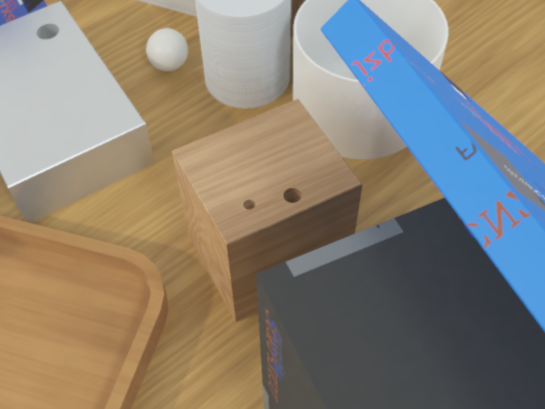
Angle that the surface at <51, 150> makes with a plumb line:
90 degrees
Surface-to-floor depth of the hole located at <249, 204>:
0.5 centimetres
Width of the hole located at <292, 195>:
0.8 centimetres
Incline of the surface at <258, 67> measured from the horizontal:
90 degrees
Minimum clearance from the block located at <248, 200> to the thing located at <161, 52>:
11.7 centimetres
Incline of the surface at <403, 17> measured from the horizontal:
90 degrees
